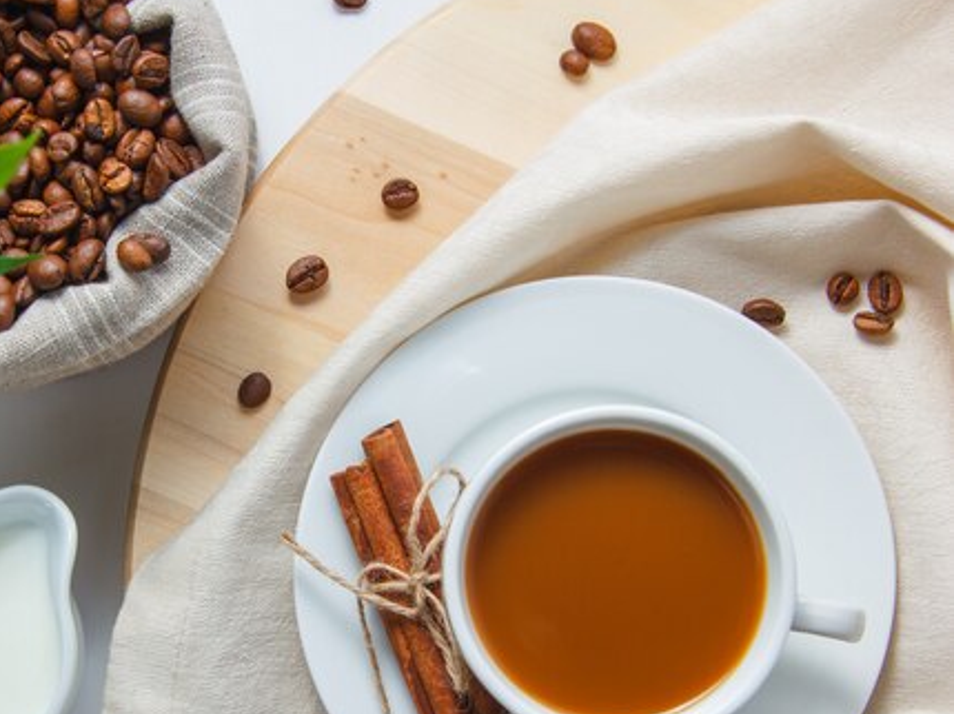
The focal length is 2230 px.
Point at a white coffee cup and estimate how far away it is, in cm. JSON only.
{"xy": [750, 661], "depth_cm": 56.1}
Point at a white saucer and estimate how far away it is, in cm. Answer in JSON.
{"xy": [526, 389], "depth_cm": 60.0}
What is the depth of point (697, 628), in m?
0.588
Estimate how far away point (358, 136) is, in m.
0.627
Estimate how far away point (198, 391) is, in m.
0.627
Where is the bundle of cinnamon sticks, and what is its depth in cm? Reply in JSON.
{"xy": [382, 542], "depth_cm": 59.5}
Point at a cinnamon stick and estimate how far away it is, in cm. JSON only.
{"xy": [402, 508], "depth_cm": 59.2}
